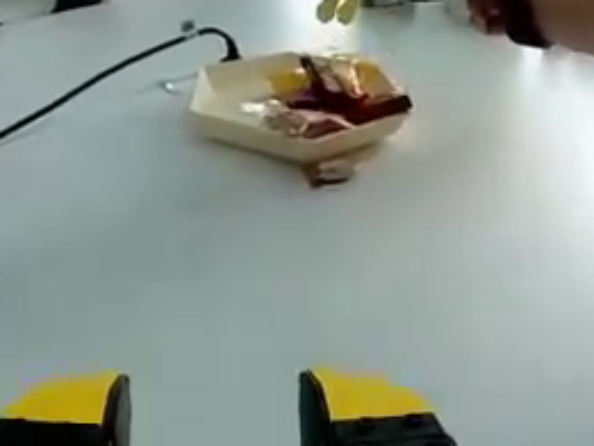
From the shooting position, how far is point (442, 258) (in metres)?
0.305

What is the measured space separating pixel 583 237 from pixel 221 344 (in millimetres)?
279

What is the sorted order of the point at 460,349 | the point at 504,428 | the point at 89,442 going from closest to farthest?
the point at 89,442 → the point at 504,428 → the point at 460,349

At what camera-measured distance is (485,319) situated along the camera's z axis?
0.262 metres

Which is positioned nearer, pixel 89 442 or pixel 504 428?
pixel 89 442

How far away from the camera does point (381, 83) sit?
1.552 feet

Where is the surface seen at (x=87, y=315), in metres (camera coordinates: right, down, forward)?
(-0.115, 0.054, 0.247)

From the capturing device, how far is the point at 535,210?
35.2 cm

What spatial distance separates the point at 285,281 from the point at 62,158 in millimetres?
237

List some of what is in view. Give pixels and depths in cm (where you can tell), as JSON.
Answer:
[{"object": "container", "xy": [299, 108]}, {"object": "white table", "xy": [158, 260], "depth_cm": 28.9}]

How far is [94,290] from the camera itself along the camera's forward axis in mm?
263

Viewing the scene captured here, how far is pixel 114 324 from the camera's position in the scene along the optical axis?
0.245 meters

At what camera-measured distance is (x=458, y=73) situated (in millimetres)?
597

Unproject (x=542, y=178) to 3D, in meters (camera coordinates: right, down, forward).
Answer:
(0.224, -0.033, 0.393)

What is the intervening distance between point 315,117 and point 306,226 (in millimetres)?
106

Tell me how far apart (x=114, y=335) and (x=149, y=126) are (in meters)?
0.254

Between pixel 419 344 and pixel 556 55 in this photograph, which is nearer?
pixel 419 344

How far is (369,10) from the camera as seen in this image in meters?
0.881
